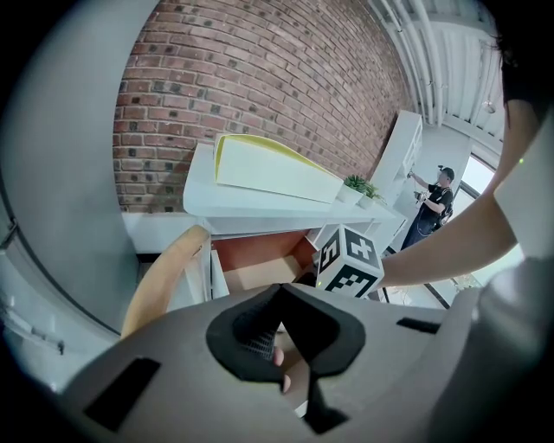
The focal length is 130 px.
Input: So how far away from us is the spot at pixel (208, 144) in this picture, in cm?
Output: The depth of the spot at pixel (208, 144) is 53.0 centimeters.
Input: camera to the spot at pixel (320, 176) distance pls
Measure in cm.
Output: The spot at pixel (320, 176) appears at a camera distance of 22.6 centimeters.
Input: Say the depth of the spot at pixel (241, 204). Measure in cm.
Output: The camera sees the spot at pixel (241, 204) at a depth of 14.2 centimeters.
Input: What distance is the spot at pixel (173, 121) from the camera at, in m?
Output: The estimated depth of the spot at pixel (173, 121) from the camera is 0.404 meters.
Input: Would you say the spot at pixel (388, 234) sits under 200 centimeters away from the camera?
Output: Yes
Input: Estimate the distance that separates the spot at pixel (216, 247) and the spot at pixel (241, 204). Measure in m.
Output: The spot at pixel (216, 247) and the spot at pixel (241, 204) are 0.162 meters apart.
